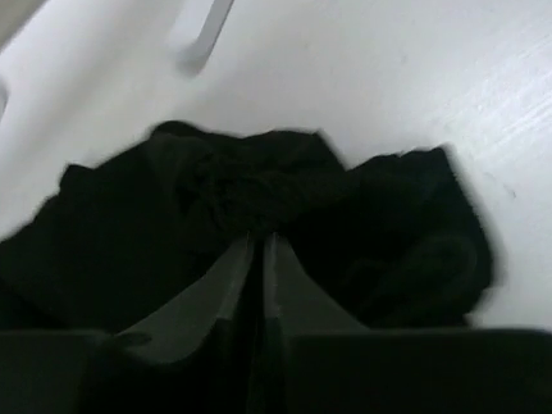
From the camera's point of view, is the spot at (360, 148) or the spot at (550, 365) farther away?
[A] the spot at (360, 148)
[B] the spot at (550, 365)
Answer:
[A]
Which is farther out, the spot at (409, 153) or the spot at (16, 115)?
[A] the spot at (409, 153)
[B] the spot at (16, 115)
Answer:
[B]
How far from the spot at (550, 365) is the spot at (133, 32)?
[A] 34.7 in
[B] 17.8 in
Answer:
[B]
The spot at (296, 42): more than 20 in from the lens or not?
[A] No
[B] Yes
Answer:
[A]
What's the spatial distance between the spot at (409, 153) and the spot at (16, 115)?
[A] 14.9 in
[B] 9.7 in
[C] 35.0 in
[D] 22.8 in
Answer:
[A]
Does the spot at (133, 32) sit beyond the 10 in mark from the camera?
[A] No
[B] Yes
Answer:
[B]
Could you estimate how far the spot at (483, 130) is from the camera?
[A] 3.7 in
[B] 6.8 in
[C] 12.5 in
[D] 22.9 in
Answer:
[C]
